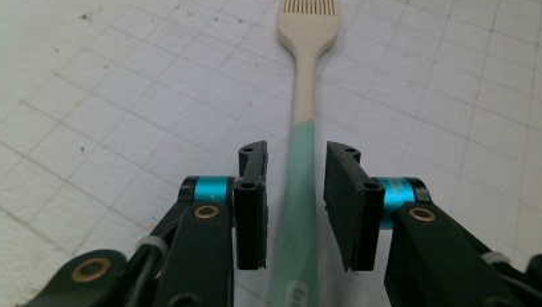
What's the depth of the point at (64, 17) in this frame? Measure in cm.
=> roughly 16.2 centimeters
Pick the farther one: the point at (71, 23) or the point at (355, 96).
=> the point at (71, 23)
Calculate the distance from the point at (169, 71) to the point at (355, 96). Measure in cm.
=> roughly 9.3 centimeters
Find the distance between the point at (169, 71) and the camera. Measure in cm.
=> roughly 14.4 centimeters
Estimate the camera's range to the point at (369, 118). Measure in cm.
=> roughly 13.3 centimeters
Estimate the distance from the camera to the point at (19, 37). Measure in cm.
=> roughly 15.4 centimeters
